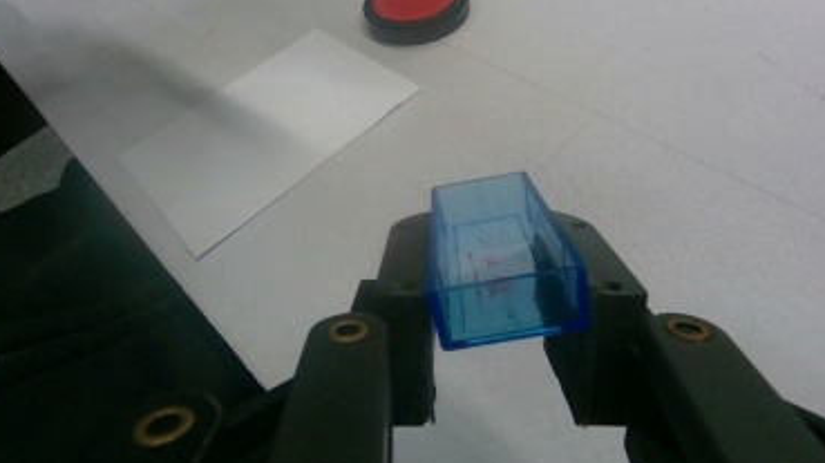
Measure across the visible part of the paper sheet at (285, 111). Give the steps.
True size ≈ 14.6 cm
Edge pixels: (159, 208), (360, 54)
Size in pixels = √((360 − 159)² + (208 − 54)²) = 253 px
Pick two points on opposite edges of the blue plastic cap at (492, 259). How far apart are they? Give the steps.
True size ≈ 2.5 cm
Edge pixels: (429, 269), (573, 248)
Size in pixels = √((573 − 429)² + (269 − 248)²) = 146 px
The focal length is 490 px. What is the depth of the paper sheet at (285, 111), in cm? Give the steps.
Distance from the camera = focal length × true size / size in pixels = 490 × 14.6 / 253 = 28.3 cm
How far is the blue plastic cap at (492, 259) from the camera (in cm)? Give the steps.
Distance from the camera = focal length × true size / size in pixels = 490 × 2.5 / 146 = 8.4 cm
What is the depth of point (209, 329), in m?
0.222
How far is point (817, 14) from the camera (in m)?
0.268
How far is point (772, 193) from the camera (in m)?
0.208
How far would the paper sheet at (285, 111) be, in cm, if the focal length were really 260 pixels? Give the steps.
Distance from the camera = focal length × true size / size in pixels = 260 × 14.6 / 253 = 15.0 cm
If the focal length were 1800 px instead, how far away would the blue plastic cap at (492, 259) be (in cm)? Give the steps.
Distance from the camera = focal length × true size / size in pixels = 1800 × 2.5 / 146 = 30.8 cm
